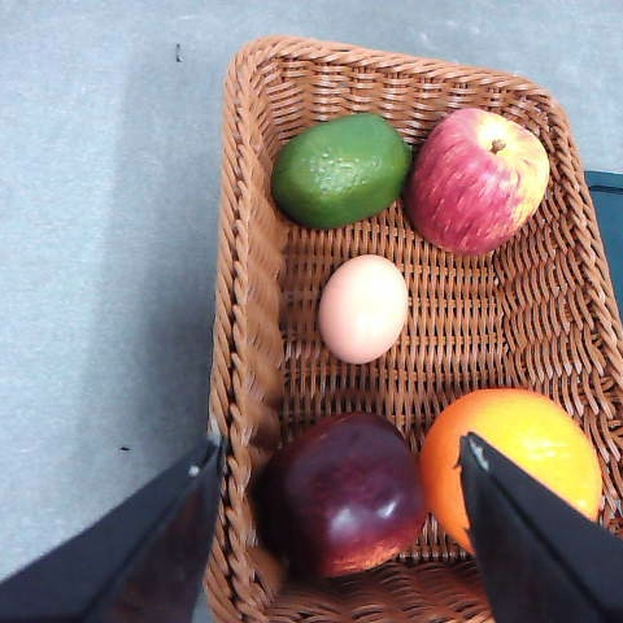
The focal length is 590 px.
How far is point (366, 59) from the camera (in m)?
0.33
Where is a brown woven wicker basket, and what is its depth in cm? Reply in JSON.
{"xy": [519, 317], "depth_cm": 33.3}
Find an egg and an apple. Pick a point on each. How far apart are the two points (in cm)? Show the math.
Egg: at (364, 304), depth ≈ 28.4 cm
Apple: at (482, 169), depth ≈ 29.3 cm
Difference across the image ≈ 8.9 cm
Depth difference = 29.3 − 28.4 = 0.9 cm
Distance = √(difference across the image² + depth difference²) = √(8.9² + 0.9²) = 8.9 cm
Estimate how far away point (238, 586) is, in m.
0.21
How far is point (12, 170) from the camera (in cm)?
32.3
